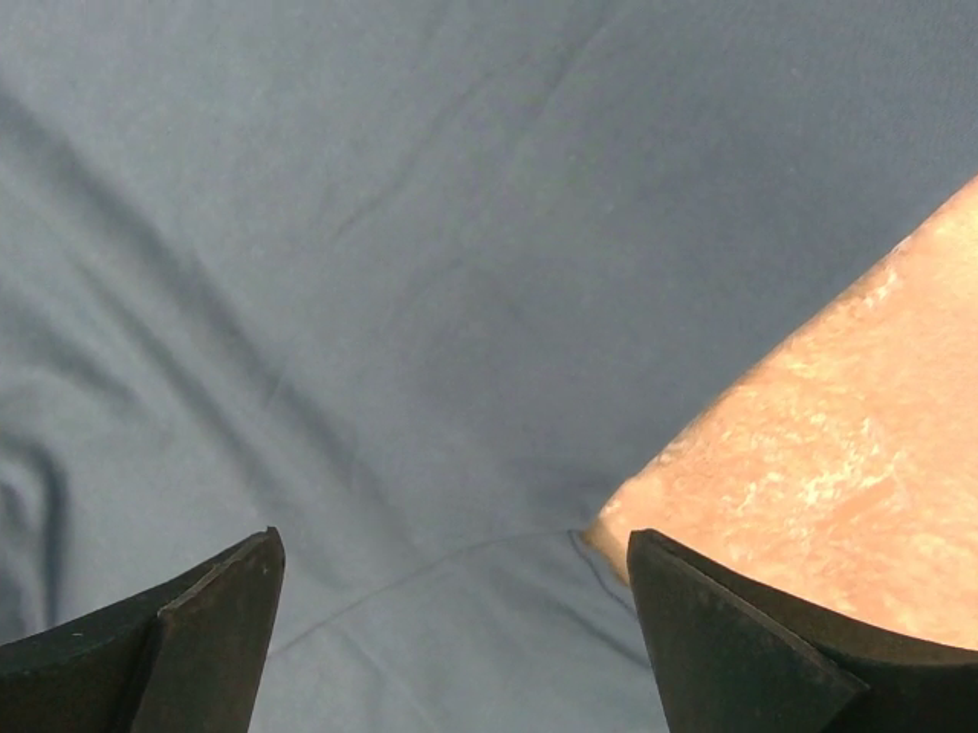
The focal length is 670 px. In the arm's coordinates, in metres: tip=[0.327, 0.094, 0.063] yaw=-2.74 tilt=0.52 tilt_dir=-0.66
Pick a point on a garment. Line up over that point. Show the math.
Garment: pixel (321, 268)
Spot straight below the gripper: (502, 449)
Error right in the image ≈ -0.051 m
Error up in the image ≈ 0.052 m
Image right, in the arm's axes = (cos(yaw), sin(yaw)) = (cos(-2.74), sin(-2.74)) = (-0.920, -0.391)
Image up, in the arm's axes = (-sin(yaw), cos(yaw)) = (0.391, -0.920)
Move = error right * image right + error up * image up = -0.051 * (-0.920, -0.391) + 0.052 * (0.391, -0.920) = (0.067, -0.028) m
New position = tip + move = (0.327, 0.094) + (0.067, -0.028) = (0.394, 0.066) m
Distance to move = sqrt(0.067^2 + (-0.028)^2) = 0.073 m
Lined up to begin with (within 0.02 m)? 0.073 >= 0.02, so no
